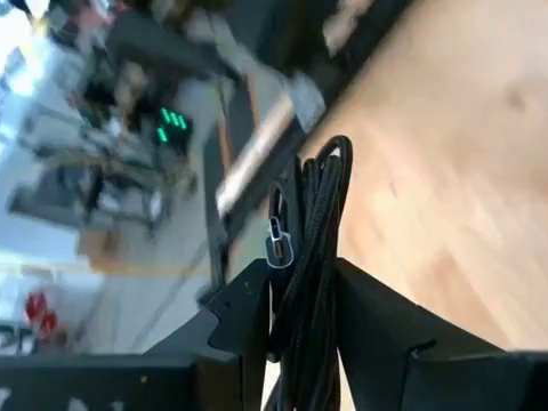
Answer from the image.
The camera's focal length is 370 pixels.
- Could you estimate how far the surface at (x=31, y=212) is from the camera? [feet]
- 14.6 feet.
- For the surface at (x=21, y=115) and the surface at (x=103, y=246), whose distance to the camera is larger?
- The surface at (x=103, y=246).
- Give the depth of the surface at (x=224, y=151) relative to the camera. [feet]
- 11.4 feet.
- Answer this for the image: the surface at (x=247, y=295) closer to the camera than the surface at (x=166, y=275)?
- Yes.
